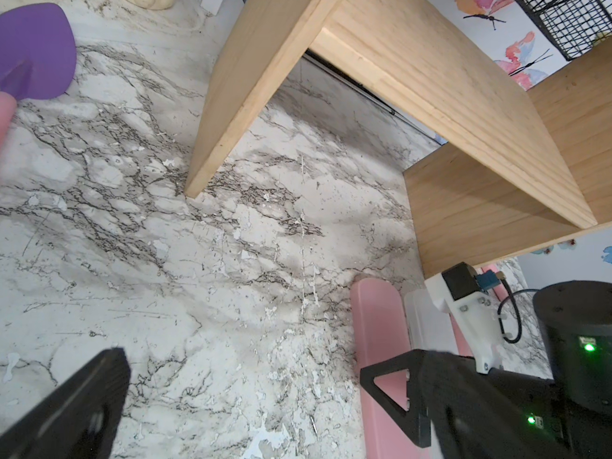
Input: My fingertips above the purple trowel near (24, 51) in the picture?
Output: No
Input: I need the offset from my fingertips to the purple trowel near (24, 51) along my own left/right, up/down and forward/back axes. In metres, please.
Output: Left 0.230 m, up 0.061 m, forward 0.249 m
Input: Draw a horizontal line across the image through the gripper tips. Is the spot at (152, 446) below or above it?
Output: Below
